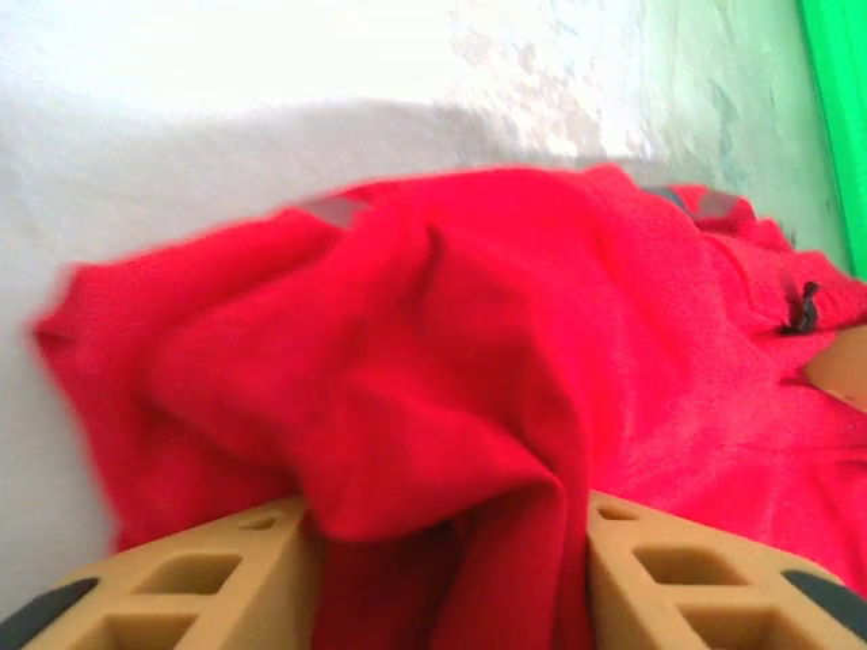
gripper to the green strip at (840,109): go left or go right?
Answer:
Right for the green strip at (840,109).
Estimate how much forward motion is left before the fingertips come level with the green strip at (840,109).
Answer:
It's 0.331 metres.
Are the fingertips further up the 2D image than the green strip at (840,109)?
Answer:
No.
